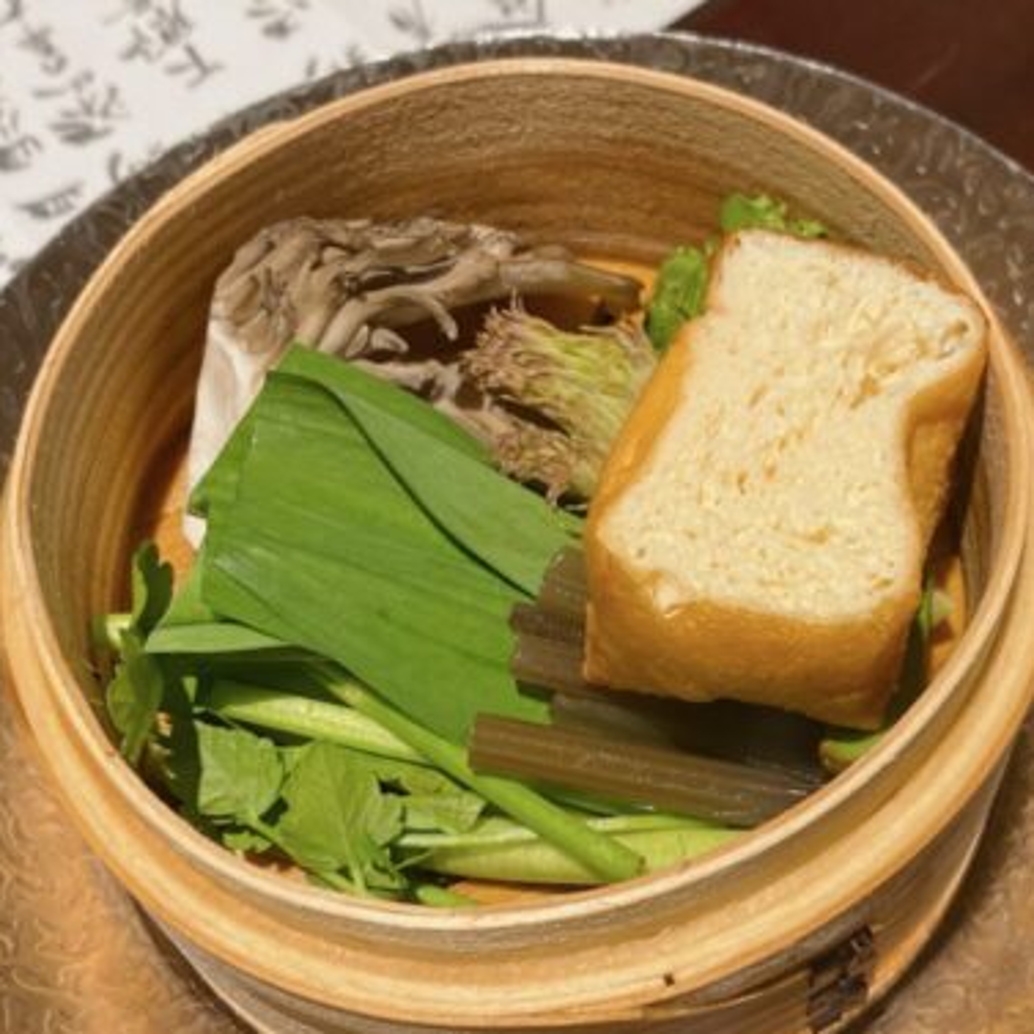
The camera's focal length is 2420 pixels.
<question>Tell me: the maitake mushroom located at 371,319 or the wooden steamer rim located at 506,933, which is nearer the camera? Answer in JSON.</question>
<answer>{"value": "wooden steamer rim"}</answer>
